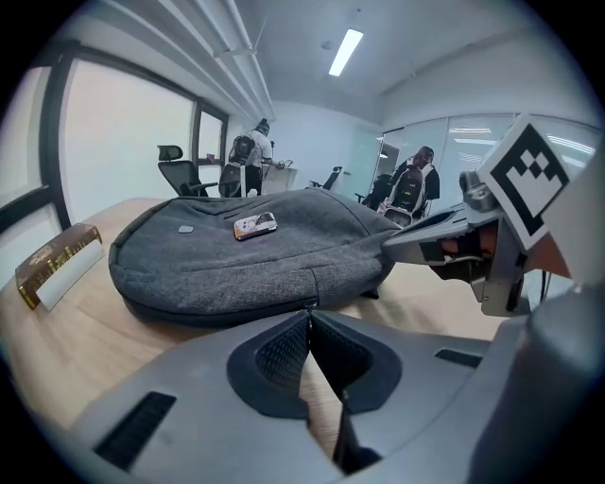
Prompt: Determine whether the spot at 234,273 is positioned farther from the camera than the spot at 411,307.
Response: No.

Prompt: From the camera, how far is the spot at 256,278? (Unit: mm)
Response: Approximately 122 mm.

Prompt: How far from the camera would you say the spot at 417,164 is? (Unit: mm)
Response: Approximately 1040 mm.

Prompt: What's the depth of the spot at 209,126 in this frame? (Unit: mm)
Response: Approximately 1551 mm.

